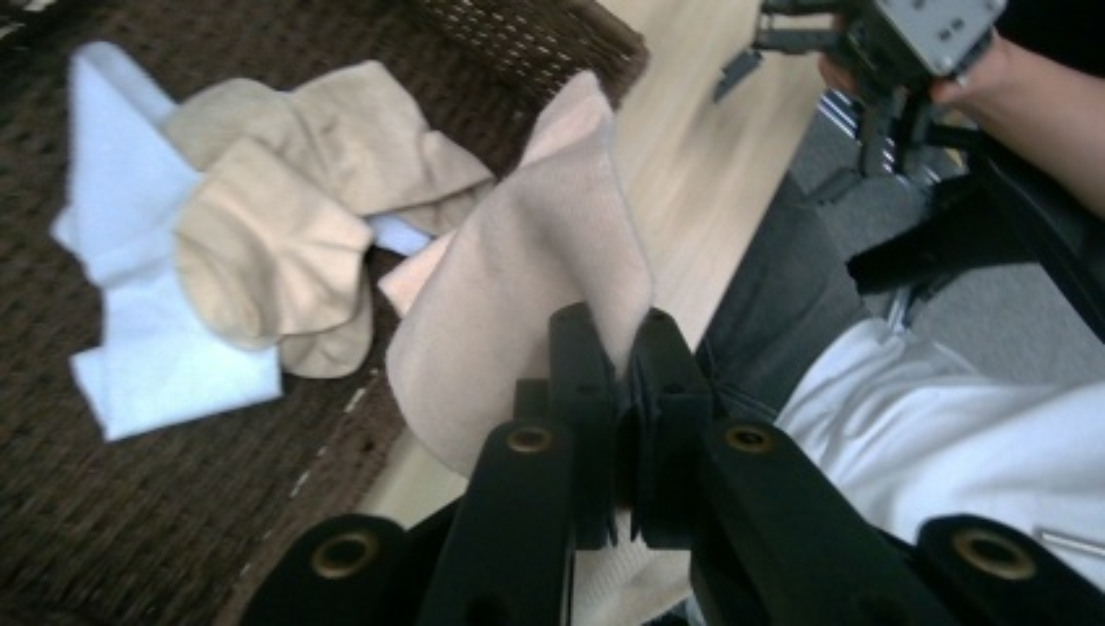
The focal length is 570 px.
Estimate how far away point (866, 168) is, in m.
0.363
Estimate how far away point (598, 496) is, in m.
0.081
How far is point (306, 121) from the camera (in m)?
0.305
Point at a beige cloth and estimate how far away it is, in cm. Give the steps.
Position in the image: (319, 155)
Edges: (205, 319), (388, 75)
Apparent size = √((388 − 205)² + (319 − 75)²) = 305 px
Physical size ≈ 16.3 cm
Distance = focal length × physical size ÷ apparent size = 570 × 16.3 ÷ 305 = 30.5 cm
